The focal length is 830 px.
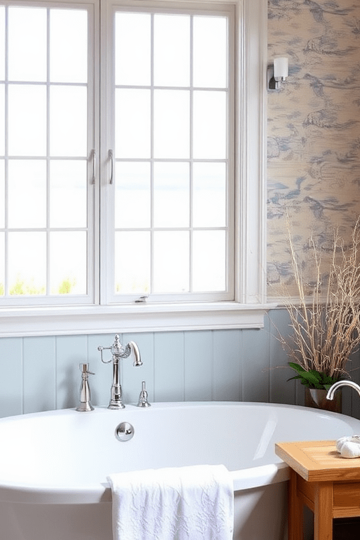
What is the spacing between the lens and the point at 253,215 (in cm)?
355

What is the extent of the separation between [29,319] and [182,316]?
0.64m

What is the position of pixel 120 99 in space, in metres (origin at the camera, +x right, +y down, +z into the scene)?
(-0.25, -0.72, 3.45)

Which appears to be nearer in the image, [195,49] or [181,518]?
[181,518]

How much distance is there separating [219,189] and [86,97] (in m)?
0.70

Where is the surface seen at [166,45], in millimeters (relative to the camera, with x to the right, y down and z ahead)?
(-58, -961, 3475)

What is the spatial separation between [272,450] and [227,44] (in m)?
1.71

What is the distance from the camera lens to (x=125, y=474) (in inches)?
94.4

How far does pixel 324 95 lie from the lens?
11.8 ft

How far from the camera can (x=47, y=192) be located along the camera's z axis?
341 centimetres

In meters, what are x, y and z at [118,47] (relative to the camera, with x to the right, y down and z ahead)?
(-0.26, -0.94, 3.43)

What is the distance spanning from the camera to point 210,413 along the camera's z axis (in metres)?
3.33

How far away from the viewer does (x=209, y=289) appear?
3.62 meters

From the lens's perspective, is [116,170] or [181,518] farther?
[116,170]

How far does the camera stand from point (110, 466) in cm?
324

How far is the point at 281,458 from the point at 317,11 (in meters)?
1.95

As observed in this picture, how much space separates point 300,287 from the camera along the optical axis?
359 cm

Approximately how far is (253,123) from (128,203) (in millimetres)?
634

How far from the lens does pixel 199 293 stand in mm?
3589

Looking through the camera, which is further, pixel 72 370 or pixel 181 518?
pixel 72 370

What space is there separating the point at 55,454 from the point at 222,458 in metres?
0.65
